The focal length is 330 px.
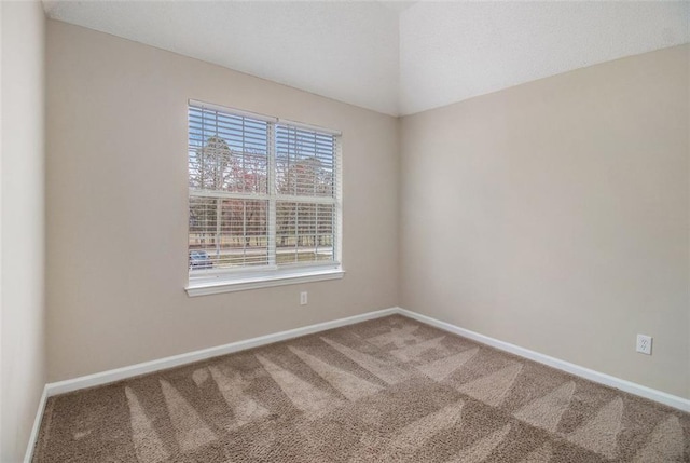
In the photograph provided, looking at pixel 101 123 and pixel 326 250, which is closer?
pixel 101 123

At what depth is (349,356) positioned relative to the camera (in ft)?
9.35

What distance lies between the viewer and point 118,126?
2.33m

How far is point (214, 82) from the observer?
2713 millimetres

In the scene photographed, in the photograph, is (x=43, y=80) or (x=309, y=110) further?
(x=309, y=110)

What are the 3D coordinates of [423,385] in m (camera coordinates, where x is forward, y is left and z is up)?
(2.38, -0.56, -1.10)

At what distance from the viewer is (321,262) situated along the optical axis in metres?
3.54

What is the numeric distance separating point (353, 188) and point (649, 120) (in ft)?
7.94

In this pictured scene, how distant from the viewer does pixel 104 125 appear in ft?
7.49

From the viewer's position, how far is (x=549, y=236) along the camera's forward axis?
107 inches

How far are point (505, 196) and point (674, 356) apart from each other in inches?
61.6

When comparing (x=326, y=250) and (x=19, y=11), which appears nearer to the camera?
(x=19, y=11)

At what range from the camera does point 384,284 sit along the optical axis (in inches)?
156

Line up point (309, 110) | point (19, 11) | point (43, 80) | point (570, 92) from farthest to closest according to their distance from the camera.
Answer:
point (309, 110), point (570, 92), point (43, 80), point (19, 11)

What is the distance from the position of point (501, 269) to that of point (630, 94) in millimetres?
1584

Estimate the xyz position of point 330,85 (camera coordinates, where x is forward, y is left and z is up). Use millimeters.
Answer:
(3252, 142, 1422)

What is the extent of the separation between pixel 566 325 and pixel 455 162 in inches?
68.7

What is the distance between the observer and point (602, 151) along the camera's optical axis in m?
2.42

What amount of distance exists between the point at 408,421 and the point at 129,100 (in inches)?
111

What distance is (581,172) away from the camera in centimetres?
252

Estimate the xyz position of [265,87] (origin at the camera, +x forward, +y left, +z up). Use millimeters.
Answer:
(2990, 712, 1288)

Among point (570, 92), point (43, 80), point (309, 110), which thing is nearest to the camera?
point (43, 80)

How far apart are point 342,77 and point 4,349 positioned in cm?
300
